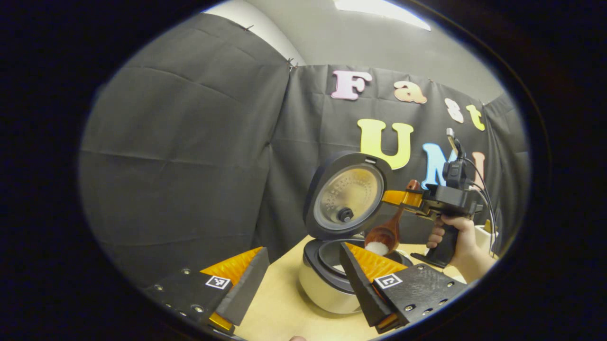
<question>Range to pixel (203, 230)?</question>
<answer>515 millimeters</answer>
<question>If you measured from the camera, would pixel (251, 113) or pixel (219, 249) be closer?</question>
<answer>pixel (219, 249)</answer>
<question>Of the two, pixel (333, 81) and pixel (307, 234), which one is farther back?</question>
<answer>pixel (333, 81)</answer>
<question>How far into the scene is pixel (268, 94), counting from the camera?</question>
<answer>867 millimeters</answer>
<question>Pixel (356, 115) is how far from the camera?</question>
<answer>891 millimeters</answer>
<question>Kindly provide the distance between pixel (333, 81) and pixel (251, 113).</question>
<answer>724 millimeters</answer>
